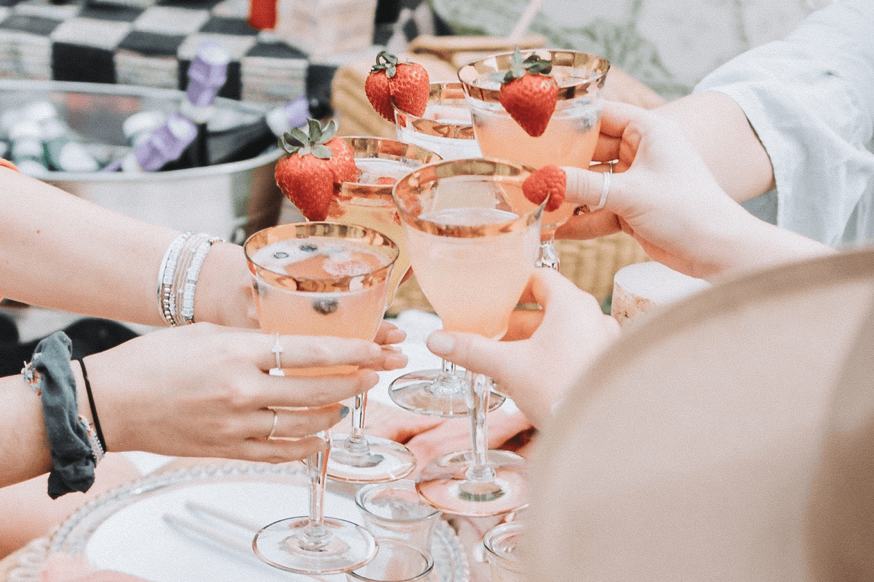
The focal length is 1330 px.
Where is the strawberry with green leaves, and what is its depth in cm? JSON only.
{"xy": [314, 168], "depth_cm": 64.2}
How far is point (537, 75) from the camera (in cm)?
66.5
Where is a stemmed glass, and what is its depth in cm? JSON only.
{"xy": [472, 298], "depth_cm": 63.7}
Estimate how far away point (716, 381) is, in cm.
36.8
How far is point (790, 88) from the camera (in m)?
0.93
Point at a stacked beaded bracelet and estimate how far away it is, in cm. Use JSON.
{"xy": [182, 276], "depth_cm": 79.1}
